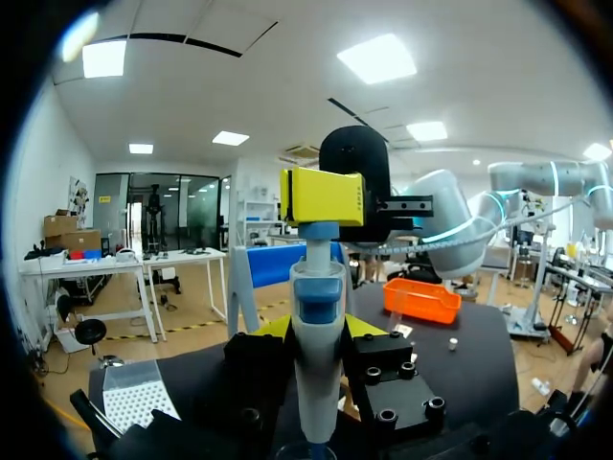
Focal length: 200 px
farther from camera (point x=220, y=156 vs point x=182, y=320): point x=220, y=156
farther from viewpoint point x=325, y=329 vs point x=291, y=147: point x=291, y=147
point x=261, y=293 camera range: 2.78m
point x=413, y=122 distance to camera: 2.46m
